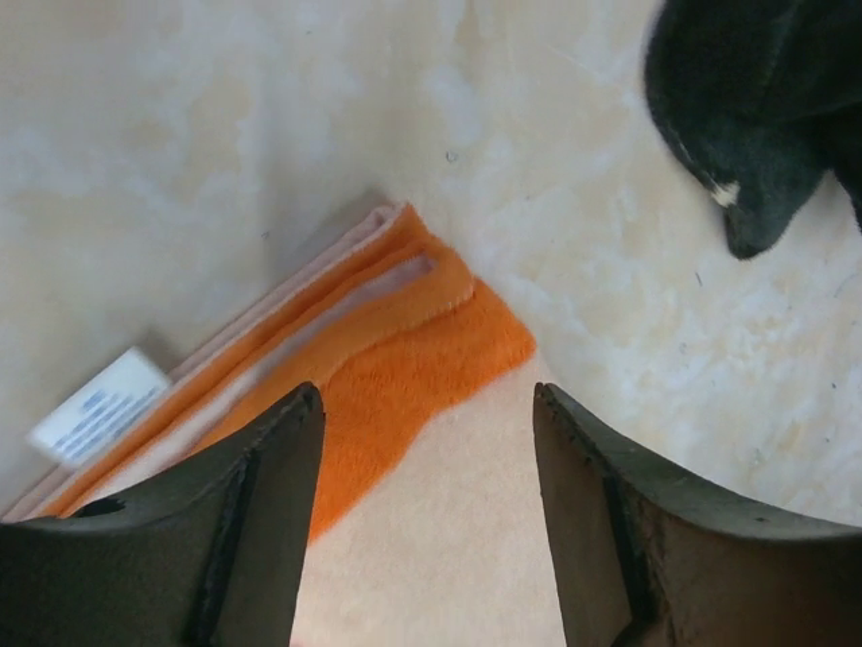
What is the fingertip distance to the towel located at (383,326)? Reply in plain English. Distance from the fingertips to the towel located at (383,326): 35 mm.
